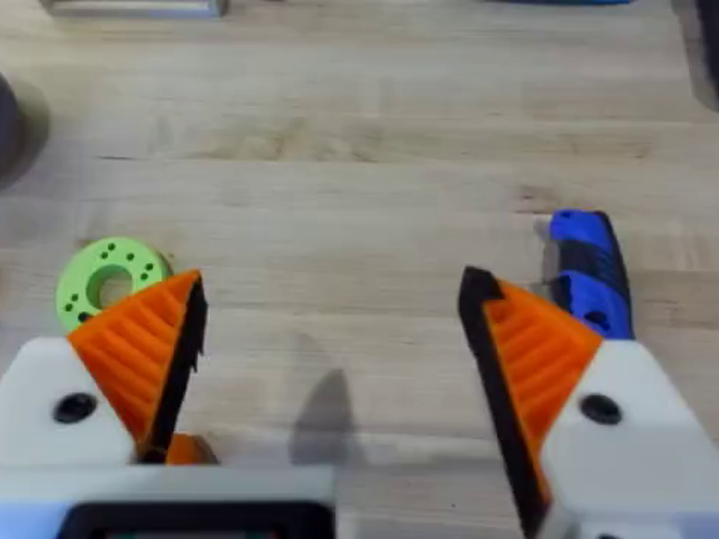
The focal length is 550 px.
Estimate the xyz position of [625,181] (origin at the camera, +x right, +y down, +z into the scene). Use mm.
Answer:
(219, -73, 468)

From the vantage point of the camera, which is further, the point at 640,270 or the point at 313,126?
the point at 313,126

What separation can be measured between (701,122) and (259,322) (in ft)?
1.351

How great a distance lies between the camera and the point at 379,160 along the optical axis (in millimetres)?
477

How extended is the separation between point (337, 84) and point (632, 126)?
10.25 inches

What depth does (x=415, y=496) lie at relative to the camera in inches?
15.28

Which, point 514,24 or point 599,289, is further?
point 514,24

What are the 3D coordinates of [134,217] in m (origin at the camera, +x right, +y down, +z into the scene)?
(-0.195, -0.045, 0.461)

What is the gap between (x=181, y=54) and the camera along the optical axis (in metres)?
0.520

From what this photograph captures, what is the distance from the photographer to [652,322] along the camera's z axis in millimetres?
429

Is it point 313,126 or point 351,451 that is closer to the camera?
point 351,451

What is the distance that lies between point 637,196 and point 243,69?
0.365 metres

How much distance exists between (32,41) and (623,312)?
591 mm

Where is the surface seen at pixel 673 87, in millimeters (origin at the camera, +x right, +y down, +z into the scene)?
(276, -161, 499)

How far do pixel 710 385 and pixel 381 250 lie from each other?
25.8cm

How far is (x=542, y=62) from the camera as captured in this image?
51.0 cm

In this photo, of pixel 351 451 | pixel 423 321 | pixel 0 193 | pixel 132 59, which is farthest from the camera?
pixel 132 59

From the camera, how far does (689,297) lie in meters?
0.435

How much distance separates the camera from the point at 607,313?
39.2 cm

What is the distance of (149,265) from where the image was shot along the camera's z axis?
1.404 feet

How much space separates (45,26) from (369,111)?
347 millimetres

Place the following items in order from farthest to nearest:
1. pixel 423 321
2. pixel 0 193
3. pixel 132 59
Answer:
1. pixel 132 59
2. pixel 0 193
3. pixel 423 321

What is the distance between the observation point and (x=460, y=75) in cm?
50.7
